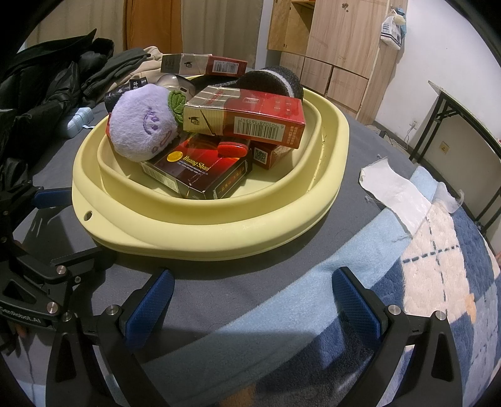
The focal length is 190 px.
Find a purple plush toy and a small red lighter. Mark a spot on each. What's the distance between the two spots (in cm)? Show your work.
Purple plush toy: pixel (144, 125), depth ≈ 11.7 cm
Small red lighter: pixel (232, 149), depth ≈ 12.8 cm
Gap across the image ≈ 7.0 cm
Depth gap = 12.8 - 11.7 = 1.1 cm
Total distance = sqrt(gap across the image^2 + depth gap^2) = sqrt(7.0^2 + 1.1^2) = 7.1 cm
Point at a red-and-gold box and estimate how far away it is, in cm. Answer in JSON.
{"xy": [247, 117], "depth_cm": 11.9}
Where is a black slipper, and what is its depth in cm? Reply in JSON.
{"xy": [276, 80], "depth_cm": 16.0}
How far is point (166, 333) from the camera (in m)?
0.09
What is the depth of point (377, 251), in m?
0.12
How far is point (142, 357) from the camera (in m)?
0.07
